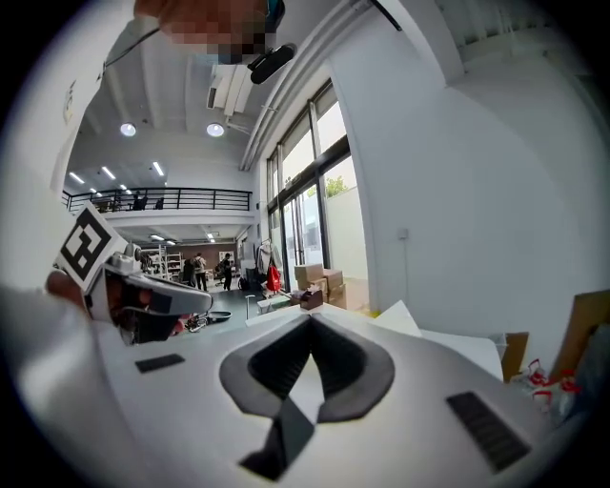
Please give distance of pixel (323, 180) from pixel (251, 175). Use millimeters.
4790mm
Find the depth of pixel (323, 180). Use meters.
2.375m
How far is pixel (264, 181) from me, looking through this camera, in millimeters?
4765mm
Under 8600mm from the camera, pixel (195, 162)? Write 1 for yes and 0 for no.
1
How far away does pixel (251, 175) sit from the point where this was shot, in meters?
5.725m
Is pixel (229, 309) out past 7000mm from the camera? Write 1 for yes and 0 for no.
0
